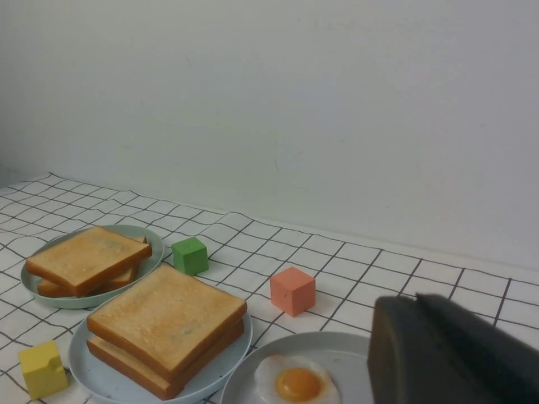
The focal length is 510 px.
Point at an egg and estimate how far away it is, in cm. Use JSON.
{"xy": [293, 380], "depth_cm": 45.5}
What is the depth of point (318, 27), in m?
0.616
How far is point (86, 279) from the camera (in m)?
0.604
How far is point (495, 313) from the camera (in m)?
0.527
